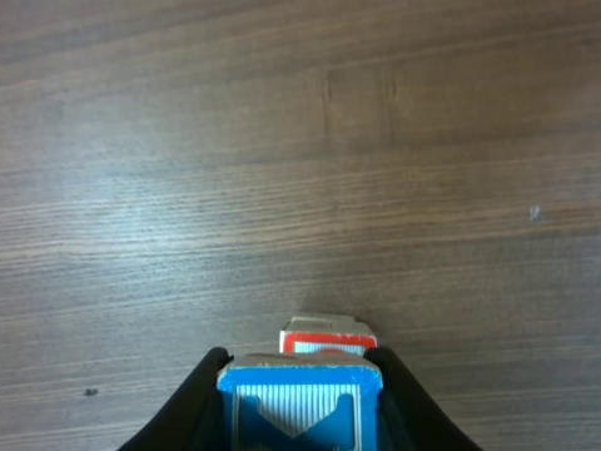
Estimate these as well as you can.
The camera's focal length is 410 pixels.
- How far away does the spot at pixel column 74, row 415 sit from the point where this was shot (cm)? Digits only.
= 22.8
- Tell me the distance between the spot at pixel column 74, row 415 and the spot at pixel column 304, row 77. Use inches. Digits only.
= 9.2
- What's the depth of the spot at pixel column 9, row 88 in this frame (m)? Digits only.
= 0.256
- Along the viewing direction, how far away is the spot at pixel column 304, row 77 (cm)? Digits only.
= 23.5
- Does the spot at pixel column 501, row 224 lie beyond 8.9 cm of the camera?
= Yes
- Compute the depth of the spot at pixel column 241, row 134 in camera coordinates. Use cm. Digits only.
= 23.6
